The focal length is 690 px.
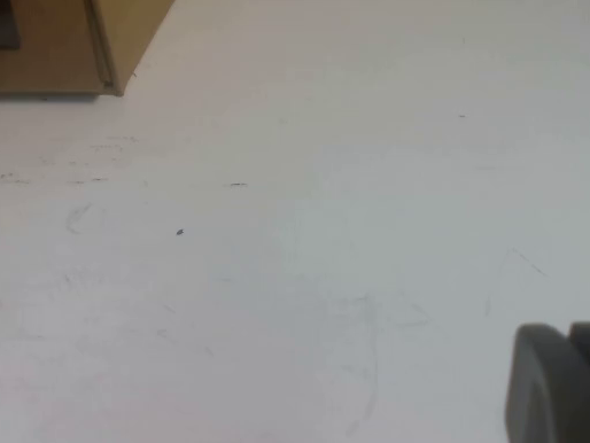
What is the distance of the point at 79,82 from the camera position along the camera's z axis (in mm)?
300

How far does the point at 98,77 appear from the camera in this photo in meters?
0.299

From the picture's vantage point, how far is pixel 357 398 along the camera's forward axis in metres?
0.181

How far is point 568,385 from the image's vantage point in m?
0.085

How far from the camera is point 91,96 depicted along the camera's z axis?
30.4 centimetres

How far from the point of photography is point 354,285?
21.1 centimetres

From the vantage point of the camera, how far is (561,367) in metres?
0.091
